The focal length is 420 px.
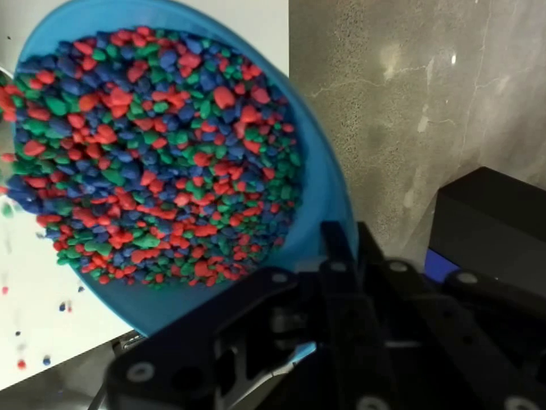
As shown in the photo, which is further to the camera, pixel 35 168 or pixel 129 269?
pixel 129 269

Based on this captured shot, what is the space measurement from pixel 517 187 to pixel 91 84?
2.542 meters

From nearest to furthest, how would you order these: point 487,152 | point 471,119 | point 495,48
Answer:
point 495,48, point 471,119, point 487,152

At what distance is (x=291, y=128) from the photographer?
0.177 m

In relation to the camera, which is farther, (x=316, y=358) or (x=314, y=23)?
(x=314, y=23)

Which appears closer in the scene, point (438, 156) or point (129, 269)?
point (129, 269)

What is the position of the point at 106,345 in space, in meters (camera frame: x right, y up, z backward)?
(-0.603, -0.509, -1.495)

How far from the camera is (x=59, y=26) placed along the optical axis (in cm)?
16.0

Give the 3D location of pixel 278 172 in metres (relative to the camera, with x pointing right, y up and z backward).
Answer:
(0.003, 0.014, -0.184)

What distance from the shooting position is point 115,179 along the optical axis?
19.0cm

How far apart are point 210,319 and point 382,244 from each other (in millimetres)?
2243

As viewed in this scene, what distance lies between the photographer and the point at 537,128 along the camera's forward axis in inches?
104.89

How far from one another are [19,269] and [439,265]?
8.329ft

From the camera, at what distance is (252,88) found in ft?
0.559

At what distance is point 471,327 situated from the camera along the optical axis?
0.093 metres

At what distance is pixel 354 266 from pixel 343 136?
1617mm

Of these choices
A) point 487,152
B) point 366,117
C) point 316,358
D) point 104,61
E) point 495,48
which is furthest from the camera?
point 487,152

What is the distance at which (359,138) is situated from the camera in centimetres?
175.3

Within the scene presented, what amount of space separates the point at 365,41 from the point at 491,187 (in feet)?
4.121

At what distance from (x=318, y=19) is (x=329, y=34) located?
0.246ft

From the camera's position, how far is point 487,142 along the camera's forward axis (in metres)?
2.389

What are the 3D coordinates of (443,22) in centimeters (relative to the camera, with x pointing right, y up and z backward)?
(70.3, 75.4, -174.0)

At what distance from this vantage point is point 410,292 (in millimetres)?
110
